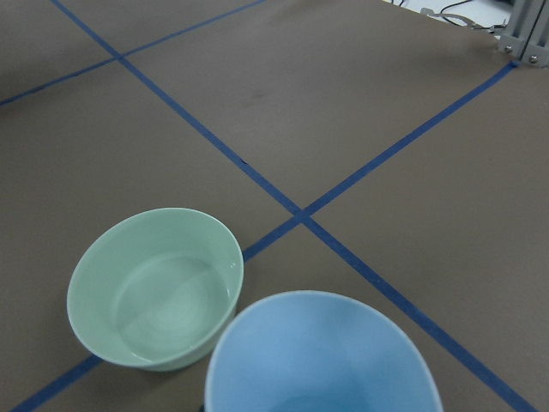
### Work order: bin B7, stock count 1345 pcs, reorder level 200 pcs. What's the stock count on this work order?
The stock count is 1345 pcs.

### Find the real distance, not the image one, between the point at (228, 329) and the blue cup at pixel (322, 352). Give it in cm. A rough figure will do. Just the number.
5

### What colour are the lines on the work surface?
The lines are blue.

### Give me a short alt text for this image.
Two pastel cups, one green and one blue, on a brown-grey surface marked with blue lines.

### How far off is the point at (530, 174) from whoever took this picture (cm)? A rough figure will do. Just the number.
37

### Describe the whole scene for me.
A pale green cup and a light blue cup sit close together near the bottom of the view, on a brown-grey surface. Blue lines cross the surface in a grid. A grey metal part and a dark cable are visible at the top right.

